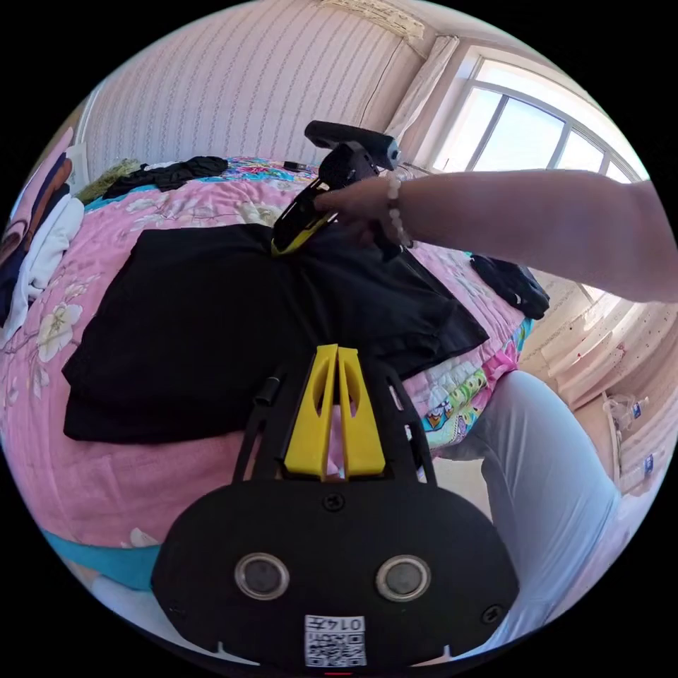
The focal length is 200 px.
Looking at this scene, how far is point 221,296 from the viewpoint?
0.17m

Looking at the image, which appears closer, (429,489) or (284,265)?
(429,489)

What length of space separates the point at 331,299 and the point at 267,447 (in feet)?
0.59

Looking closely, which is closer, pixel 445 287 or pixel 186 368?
pixel 186 368

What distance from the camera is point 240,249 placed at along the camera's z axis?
0.738 feet

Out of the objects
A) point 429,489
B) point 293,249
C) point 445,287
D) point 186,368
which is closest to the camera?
point 429,489

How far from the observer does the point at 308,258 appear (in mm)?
253

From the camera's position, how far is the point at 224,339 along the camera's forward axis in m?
0.15

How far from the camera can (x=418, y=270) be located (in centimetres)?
33.8

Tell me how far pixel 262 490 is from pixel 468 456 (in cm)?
46.3

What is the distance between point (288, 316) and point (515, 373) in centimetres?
43.6

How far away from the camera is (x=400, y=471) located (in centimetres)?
5.8

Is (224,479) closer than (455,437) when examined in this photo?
Yes

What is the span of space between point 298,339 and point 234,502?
5.66 inches

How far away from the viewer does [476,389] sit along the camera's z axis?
0.26 m

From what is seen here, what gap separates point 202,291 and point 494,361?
461 mm

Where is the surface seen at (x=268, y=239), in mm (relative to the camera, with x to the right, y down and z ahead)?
(-107, -157, 257)

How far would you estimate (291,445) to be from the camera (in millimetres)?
66

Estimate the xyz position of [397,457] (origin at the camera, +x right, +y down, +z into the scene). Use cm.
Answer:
(2.0, 3.9, 6.2)

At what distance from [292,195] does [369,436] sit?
634 mm

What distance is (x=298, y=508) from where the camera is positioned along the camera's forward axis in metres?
0.04

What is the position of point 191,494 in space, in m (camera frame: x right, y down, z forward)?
(-0.099, 0.098, 0.086)

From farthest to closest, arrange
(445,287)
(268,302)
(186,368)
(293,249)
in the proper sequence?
1. (445,287)
2. (293,249)
3. (268,302)
4. (186,368)
